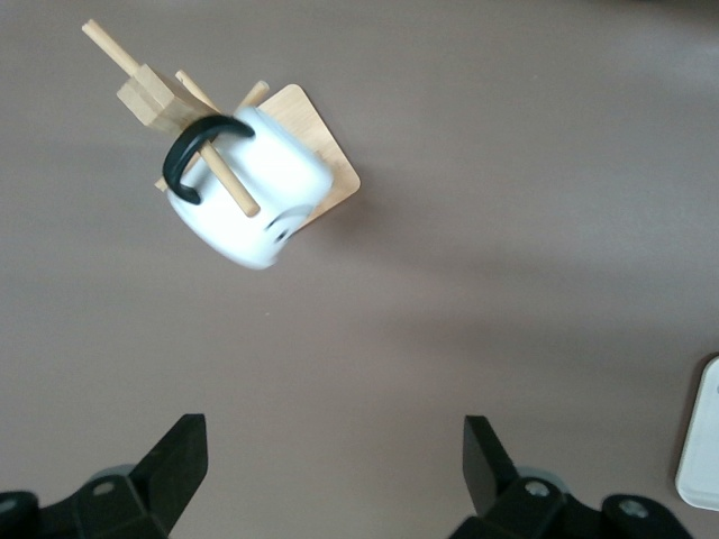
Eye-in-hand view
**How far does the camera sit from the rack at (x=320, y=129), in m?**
0.563

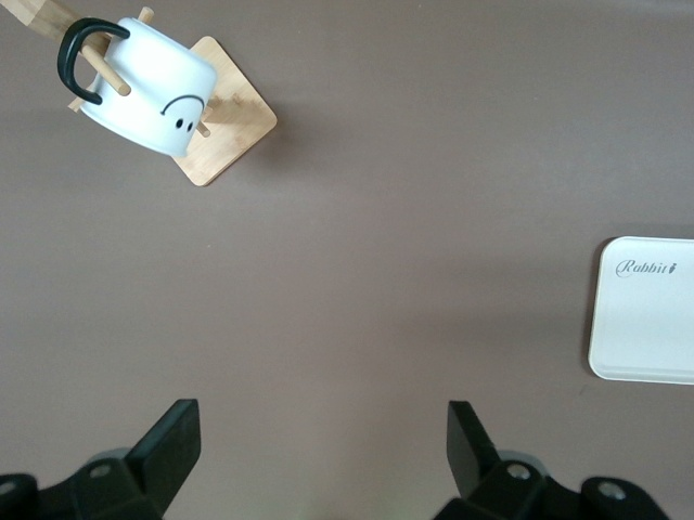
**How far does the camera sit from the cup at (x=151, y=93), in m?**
0.341

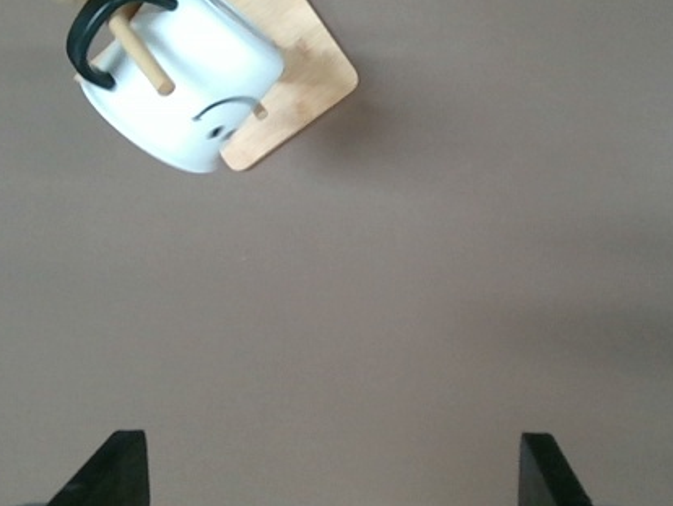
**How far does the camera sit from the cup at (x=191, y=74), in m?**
0.350

